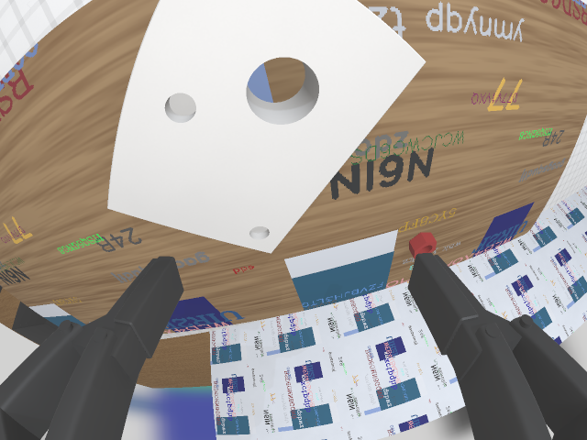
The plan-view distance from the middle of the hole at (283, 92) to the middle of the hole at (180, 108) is 32 mm.
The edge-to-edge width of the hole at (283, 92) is 23 mm.
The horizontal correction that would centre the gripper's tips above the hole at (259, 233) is 13 mm.
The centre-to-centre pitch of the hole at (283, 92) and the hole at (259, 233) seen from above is 64 mm.
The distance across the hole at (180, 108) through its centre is 10 mm.
